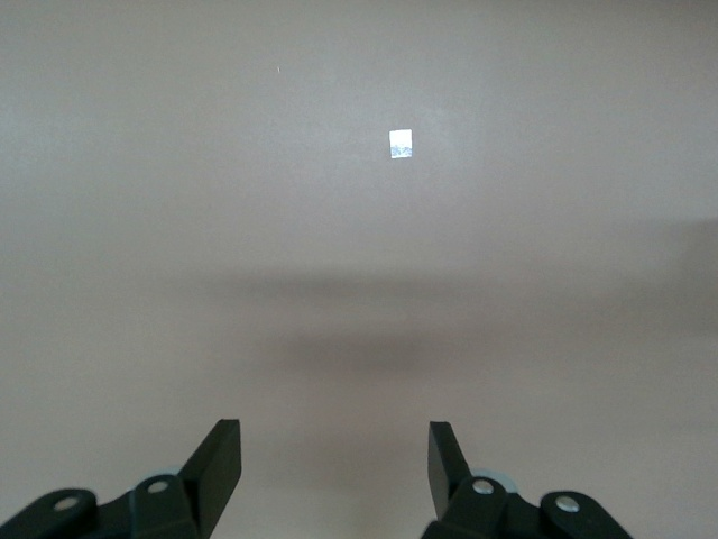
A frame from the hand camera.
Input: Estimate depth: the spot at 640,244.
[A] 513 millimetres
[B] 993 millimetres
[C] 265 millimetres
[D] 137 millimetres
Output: [A] 513 millimetres
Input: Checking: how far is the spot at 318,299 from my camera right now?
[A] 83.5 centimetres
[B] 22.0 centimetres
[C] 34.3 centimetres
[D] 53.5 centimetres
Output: [D] 53.5 centimetres
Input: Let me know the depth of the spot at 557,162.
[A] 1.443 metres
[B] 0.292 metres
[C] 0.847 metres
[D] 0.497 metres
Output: [D] 0.497 metres
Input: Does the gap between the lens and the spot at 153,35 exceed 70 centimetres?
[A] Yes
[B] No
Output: [B] No
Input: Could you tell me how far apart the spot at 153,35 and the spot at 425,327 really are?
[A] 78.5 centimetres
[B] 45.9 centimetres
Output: [B] 45.9 centimetres
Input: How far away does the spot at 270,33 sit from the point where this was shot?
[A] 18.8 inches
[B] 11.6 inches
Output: [A] 18.8 inches
